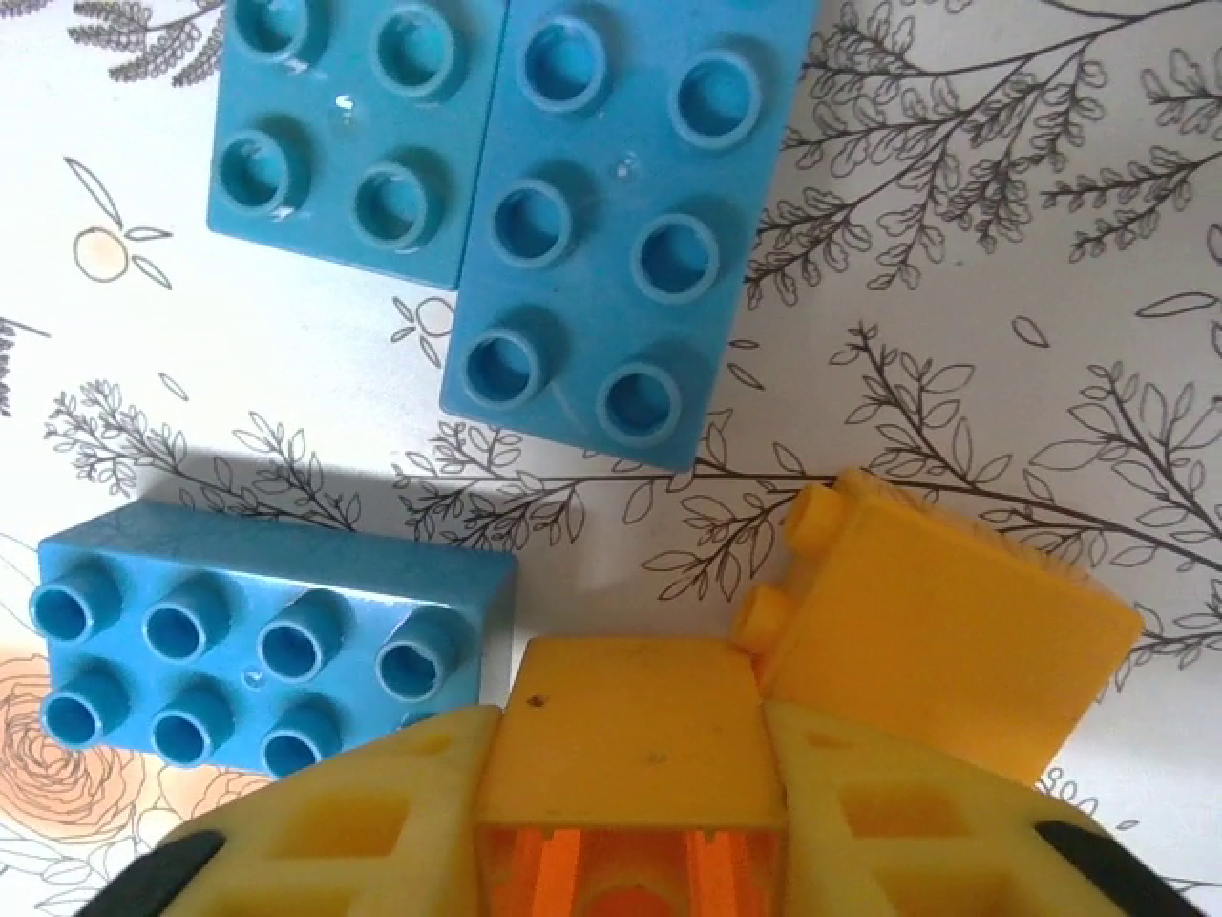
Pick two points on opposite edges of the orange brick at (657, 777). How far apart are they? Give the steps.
Physical size ≈ 2.9 cm
Endpoints: (485, 777), (776, 777)
Size in pixels = 776 − 485 = 291 px
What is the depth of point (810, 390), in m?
0.103
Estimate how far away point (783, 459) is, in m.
0.106
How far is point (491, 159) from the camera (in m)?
0.082
